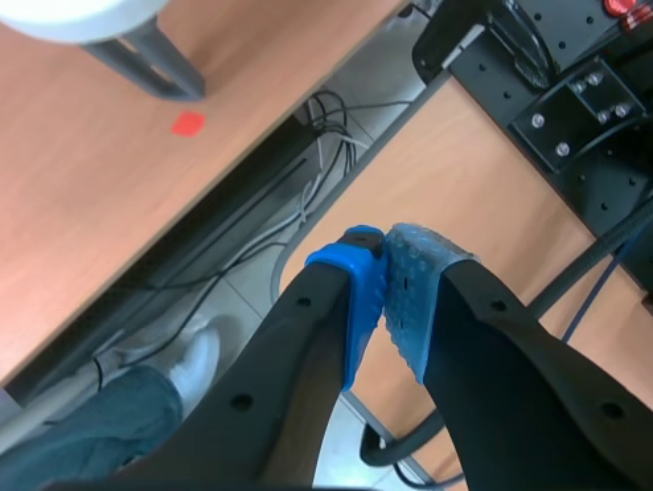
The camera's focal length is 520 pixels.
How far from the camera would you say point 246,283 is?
113.5cm.
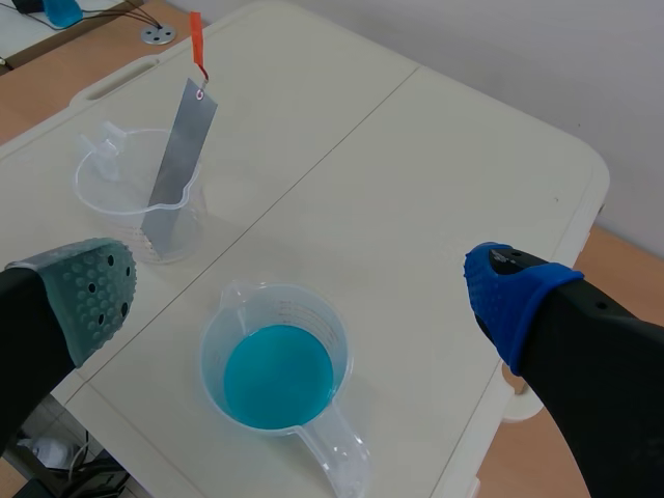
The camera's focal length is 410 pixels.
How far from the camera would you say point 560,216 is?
42.6cm.
